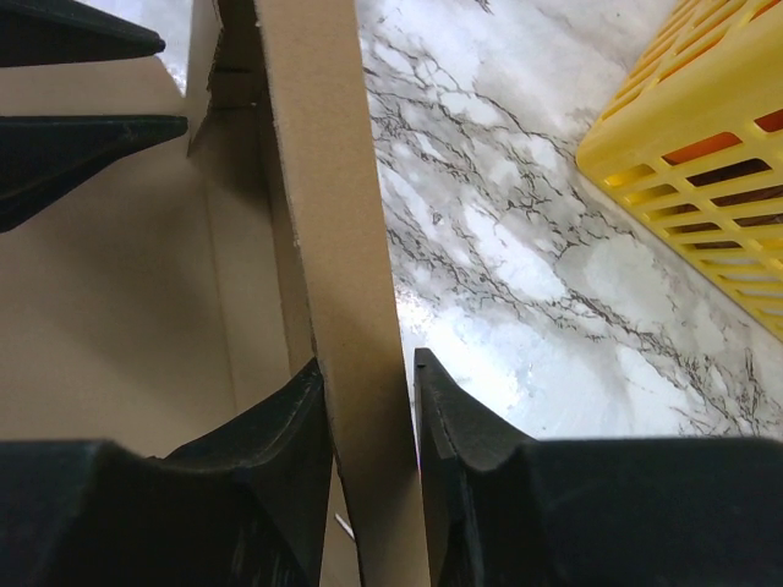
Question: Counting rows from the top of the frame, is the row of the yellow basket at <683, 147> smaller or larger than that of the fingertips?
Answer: smaller

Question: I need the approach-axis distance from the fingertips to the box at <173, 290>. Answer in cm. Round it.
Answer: 7cm

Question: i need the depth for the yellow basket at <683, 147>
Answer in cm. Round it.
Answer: 18cm

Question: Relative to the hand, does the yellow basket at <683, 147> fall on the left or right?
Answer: right

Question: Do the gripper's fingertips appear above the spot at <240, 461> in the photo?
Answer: yes

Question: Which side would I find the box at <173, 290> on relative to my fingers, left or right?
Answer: left

